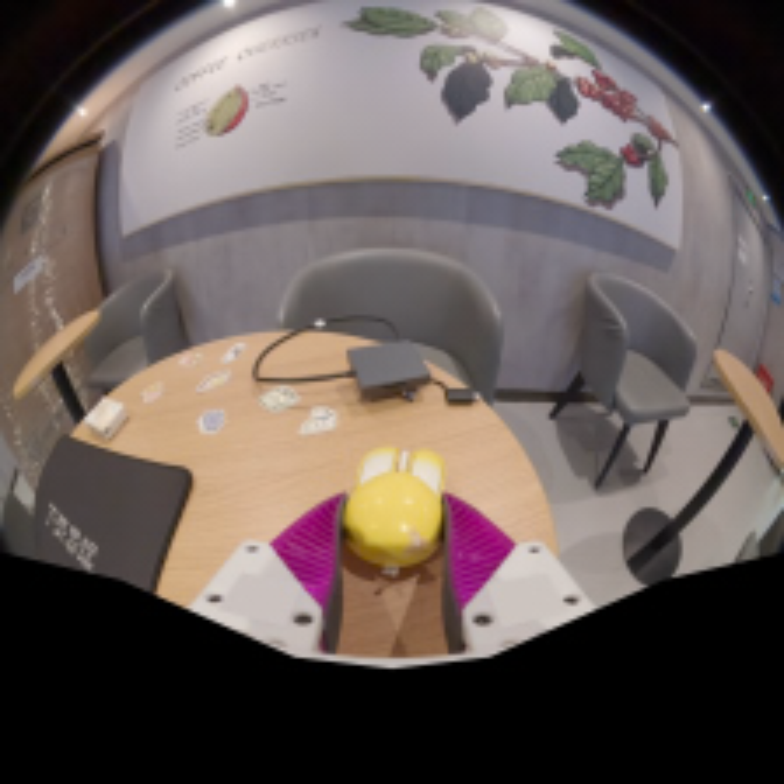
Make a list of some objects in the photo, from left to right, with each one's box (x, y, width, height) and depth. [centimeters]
- sticker: [140, 382, 24, 20], 30.3 cm
- sticker: [196, 410, 32, 24], 26.9 cm
- sticker: [259, 385, 42, 28], 29.9 cm
- gray chair: [280, 248, 224, 154], 100.2 cm
- sticker: [298, 406, 38, 28], 27.9 cm

